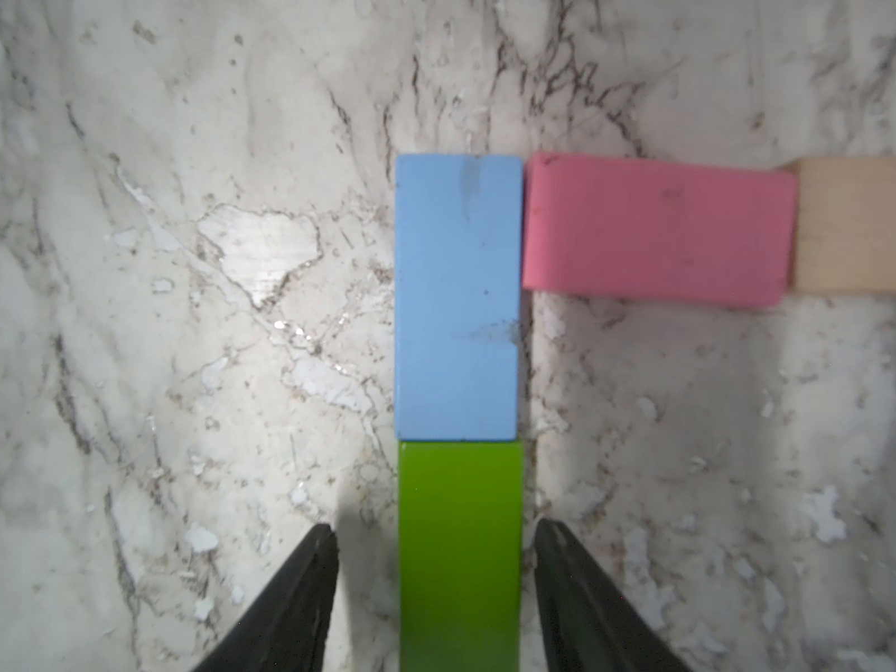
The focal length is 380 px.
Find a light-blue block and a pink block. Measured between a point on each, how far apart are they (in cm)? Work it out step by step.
Light-blue block: pixel (456, 194), depth ≈ 8.5 cm
Pink block: pixel (635, 227), depth ≈ 8.6 cm
Difference in the image plane ≈ 4.2 cm
Depth difference = 8.6 - 8.5 = 0.1 cm
Total distance = √(difference in the image plane² + depth difference²) = √(4.2² + 0.1²) = 4.2 cm
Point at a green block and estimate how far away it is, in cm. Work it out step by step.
Location: (460, 481)
Edges: (400, 556), (520, 556)
Apparent span = 520 - 400 = 120 px
Physical span ≈ 2.9 cm
Distance = focal length · physical span / apparent span = 380 · 2.9 / 120 = 9.2 cm
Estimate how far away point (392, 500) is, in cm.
10.3
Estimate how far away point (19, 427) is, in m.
0.100
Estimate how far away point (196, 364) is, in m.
0.100
